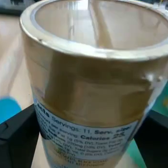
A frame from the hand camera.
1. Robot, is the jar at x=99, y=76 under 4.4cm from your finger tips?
No.
